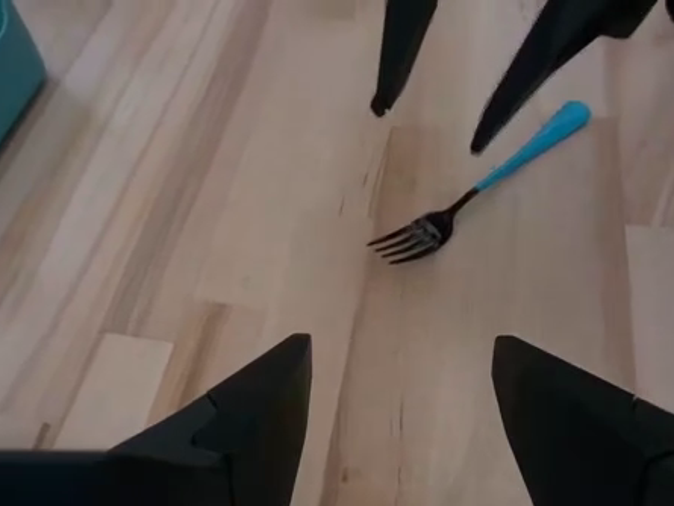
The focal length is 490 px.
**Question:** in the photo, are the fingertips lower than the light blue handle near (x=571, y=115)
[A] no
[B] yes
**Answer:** B

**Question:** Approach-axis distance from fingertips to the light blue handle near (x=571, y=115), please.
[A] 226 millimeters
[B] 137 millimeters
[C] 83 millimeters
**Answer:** A

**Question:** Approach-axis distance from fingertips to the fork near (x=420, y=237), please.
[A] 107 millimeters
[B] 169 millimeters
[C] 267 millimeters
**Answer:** B

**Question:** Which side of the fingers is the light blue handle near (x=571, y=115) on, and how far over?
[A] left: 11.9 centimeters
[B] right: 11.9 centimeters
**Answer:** B

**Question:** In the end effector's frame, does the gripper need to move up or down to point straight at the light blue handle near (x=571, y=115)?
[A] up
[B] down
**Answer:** A

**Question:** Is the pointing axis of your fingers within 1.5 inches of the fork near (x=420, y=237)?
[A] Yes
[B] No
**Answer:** A

